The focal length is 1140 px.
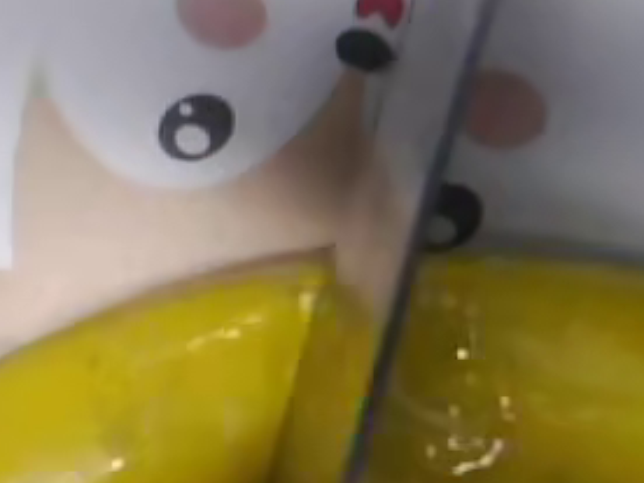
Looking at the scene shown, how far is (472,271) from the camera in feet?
0.410

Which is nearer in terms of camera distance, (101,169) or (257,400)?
(257,400)

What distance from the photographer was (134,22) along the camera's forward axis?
154mm

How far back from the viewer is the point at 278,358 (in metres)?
0.122

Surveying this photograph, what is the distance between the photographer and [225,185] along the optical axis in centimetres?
15.4

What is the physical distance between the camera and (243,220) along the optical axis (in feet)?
0.504

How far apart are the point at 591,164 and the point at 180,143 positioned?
0.178 feet

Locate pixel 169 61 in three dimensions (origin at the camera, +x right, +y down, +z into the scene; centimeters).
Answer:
(-2.0, -2.4, 15.4)

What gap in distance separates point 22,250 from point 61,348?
0.111 ft

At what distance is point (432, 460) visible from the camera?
0.120 meters

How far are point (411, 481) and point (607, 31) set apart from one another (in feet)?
0.225

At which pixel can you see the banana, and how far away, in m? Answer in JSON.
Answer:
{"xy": [61, 474], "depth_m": 0.121}

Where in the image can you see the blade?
(411, 243)

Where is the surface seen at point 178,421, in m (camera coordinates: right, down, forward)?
(-0.015, 0.019, 0.121)

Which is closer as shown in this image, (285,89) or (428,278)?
(428,278)

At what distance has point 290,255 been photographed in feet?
0.503

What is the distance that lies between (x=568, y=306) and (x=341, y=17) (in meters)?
0.053

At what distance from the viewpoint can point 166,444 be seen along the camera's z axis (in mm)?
121
